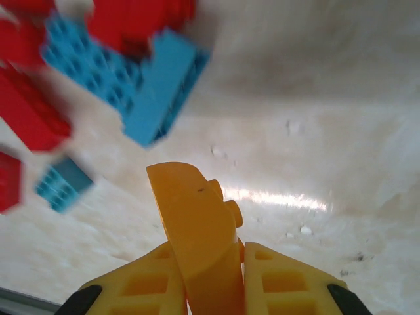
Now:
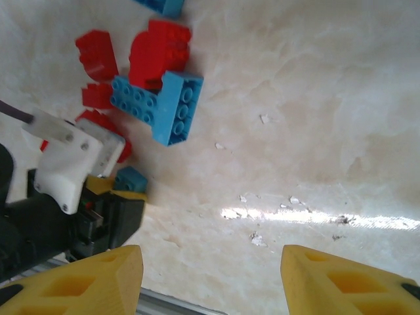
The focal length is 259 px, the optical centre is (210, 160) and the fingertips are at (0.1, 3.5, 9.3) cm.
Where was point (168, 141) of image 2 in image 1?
[149, 140]
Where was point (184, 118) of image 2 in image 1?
[174, 107]
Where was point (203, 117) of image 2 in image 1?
[199, 108]
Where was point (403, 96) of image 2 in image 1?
out of view
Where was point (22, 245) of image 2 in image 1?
out of view
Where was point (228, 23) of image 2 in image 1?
out of view
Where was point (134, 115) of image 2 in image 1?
[89, 87]
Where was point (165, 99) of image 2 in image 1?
[156, 80]
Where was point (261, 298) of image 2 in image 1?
out of view
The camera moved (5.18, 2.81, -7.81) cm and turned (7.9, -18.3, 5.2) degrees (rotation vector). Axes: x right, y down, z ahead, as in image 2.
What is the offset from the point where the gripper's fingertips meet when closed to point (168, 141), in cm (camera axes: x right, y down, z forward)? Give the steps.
Match in image 1: (149, 140)
Lens distortion: small
Corrected for the turn = (149, 140) rotated by (-7.9, 18.3, -5.2) degrees = (233, 178)
Disparity in x = 233 - 168 = 65 px
Pixels from centre = 233 - 210 = 23 px
Depth = (focal length * move right - pixels from centre * move ahead) / disparity = (259 * 5.18 - 23 * (-7.81)) / 65 = (1341.62 - (-179.63)) / 65 = 1521.25 / 65 = 23.4 cm
Right of the camera = (x - centre x) * depth / focal length = (168 - 210) * 23.4 / 259 = -3.8 cm
Down from the camera = (y - centre y) * depth / focal length = (141 - 160) * 23.4 / 259 = -1.7 cm
From the fingertips = (right, down, depth) - fingertips = (-3.8, -1.7, 23.4) - (0.1, 3.5, 9.3) = (-3.9, -5.2, 14.1) cm
Is that point where the fingertips would close? no
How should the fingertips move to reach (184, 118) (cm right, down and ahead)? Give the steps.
Match in image 1: (174, 107)
Lens distortion: small
Corrected for the turn = (174, 107) rotated by (-7.9, 18.3, -5.2) degrees = (254, 143)
Disparity in x = 254 - 184 = 70 px
Pixels from centre = 254 - 210 = 44 px
Depth = (focal length * move right - pixels from centre * move ahead) / disparity = (259 * 5.18 - 44 * (-7.81)) / 70 = (1341.62 - (-343.64)) / 70 = 1685.26 / 70 = 24.1 cm
Right of the camera = (x - centre x) * depth / focal length = (184 - 210) * 24.1 / 259 = -2.4 cm
Down from the camera = (y - centre y) * depth / focal length = (118 - 160) * 24.1 / 259 = -3.9 cm
From the fingertips = (right, down, depth) - fingertips = (-2.4, -3.9, 24.1) - (0.1, 3.5, 9.3) = (-2.5, -7.4, 14.8) cm
Is that point where the fingertips would close? no
